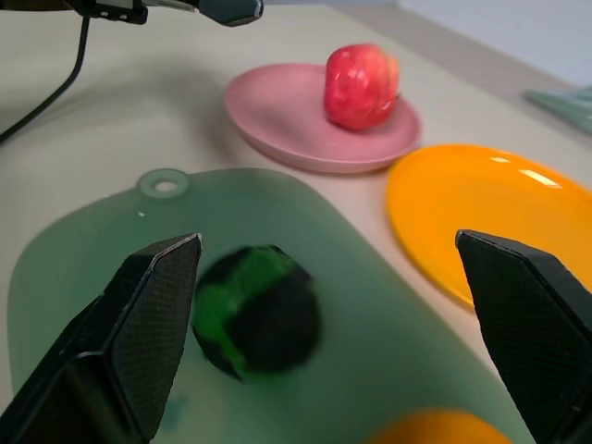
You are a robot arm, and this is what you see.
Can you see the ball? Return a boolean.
True
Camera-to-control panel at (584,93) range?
Not in frame.
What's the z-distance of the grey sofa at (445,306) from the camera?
Grey sofa not found.
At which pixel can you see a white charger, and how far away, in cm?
Not in view.
